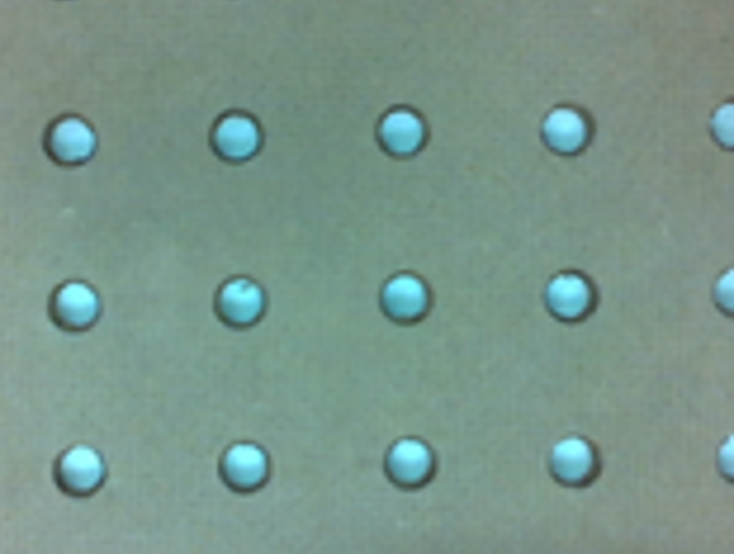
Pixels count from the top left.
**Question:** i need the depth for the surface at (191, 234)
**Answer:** 0.221 meters

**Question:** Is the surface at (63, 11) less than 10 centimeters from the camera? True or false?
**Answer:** false

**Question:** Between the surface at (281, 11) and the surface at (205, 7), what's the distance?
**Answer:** 0.012 meters

